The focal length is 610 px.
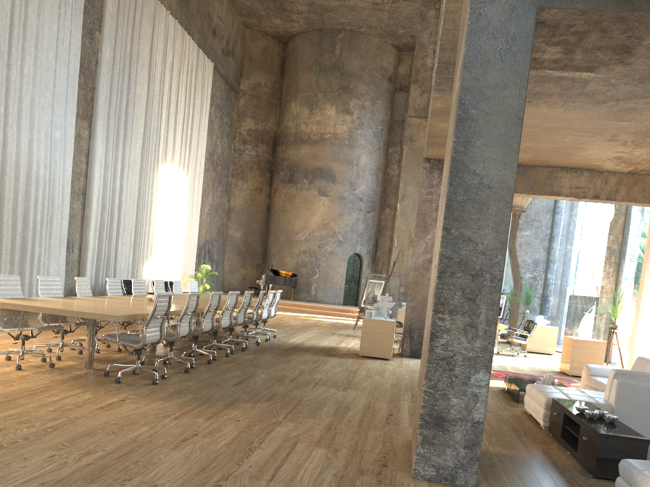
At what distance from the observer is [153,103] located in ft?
59.3

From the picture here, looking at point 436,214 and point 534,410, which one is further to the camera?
point 436,214

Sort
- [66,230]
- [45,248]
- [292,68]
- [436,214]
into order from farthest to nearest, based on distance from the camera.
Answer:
[292,68], [66,230], [45,248], [436,214]

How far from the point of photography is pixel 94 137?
15075 mm

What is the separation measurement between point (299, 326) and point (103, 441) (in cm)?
1227

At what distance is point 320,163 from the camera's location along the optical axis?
25979 mm

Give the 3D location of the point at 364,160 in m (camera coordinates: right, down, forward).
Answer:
(1.65, -3.45, 26.33)

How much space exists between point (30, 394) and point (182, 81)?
16.2 m

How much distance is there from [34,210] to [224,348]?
20.0ft

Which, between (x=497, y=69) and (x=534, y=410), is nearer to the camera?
(x=497, y=69)

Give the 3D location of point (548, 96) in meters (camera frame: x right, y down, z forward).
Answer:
(2.73, -1.78, 7.79)

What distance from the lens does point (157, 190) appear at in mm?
18820

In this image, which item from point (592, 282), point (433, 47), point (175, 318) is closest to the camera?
point (175, 318)

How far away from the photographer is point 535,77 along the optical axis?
23.7 feet

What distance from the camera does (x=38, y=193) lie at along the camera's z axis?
1279 centimetres

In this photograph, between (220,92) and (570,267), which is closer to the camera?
(220,92)

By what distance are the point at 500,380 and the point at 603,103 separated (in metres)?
4.41

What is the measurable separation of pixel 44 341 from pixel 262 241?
742 inches

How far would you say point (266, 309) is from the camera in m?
12.2

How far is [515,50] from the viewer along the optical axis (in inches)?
168

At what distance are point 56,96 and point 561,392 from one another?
38.6 ft

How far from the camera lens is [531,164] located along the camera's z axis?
1159cm

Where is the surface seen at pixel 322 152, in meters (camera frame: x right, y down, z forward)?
(-0.09, -3.75, 26.00)
